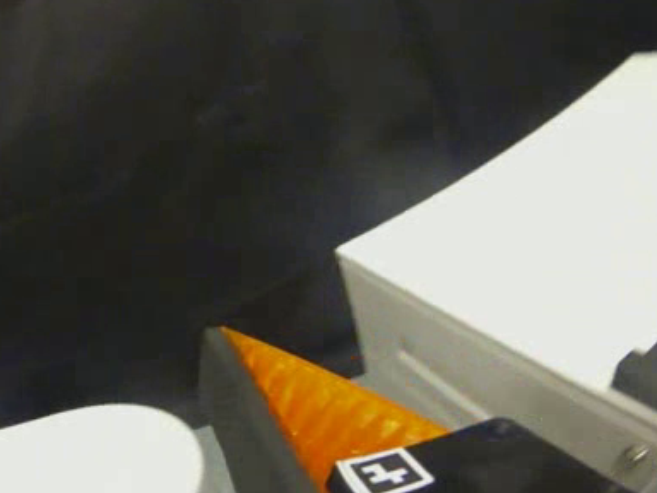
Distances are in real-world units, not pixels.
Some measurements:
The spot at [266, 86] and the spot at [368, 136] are 0.248 metres apart.
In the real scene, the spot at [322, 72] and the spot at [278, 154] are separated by 0.206 metres, point to point.
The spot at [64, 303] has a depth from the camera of 1.014 metres.
